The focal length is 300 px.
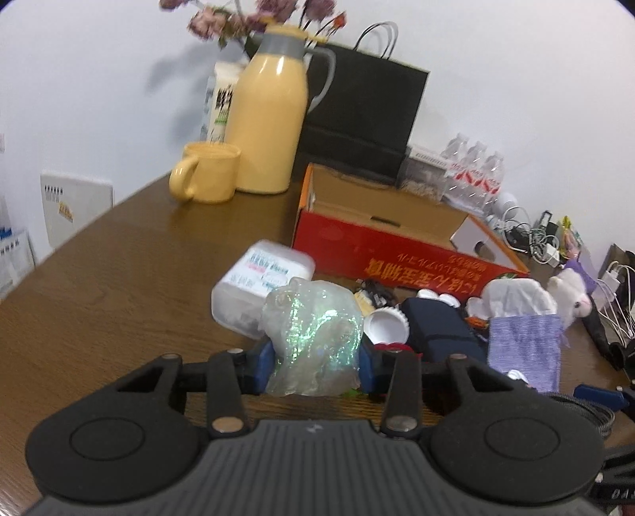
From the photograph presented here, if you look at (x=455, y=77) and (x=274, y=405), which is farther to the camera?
(x=455, y=77)

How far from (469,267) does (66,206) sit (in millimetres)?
1226

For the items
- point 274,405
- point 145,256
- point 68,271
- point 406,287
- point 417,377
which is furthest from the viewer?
point 406,287

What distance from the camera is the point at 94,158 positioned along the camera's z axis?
721mm

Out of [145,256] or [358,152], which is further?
[358,152]

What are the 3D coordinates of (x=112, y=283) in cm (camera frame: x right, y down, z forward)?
(-19.7, 1.8, 23.8)

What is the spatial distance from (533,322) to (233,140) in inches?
20.44

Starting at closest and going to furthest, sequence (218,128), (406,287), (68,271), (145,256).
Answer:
(68,271) → (145,256) → (406,287) → (218,128)

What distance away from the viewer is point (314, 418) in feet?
0.603

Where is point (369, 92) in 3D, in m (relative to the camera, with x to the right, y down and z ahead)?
(0.115, -0.368, 0.549)

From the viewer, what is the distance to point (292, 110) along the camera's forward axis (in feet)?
1.506

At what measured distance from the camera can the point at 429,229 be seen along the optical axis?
549mm

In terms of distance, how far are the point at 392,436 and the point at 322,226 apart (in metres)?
0.263

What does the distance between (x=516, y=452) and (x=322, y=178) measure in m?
0.502

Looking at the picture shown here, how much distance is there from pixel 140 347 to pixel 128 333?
1.9 centimetres

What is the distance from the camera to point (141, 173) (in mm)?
753

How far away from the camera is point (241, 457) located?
0.157 ft

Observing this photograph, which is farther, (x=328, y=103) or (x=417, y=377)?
(x=328, y=103)

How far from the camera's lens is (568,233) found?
0.720m

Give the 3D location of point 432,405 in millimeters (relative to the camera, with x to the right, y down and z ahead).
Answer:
(94, 113, 205)

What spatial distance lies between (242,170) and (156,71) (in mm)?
499

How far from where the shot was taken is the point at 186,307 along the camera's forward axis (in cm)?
24.3

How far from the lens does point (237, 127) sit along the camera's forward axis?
17.98 inches
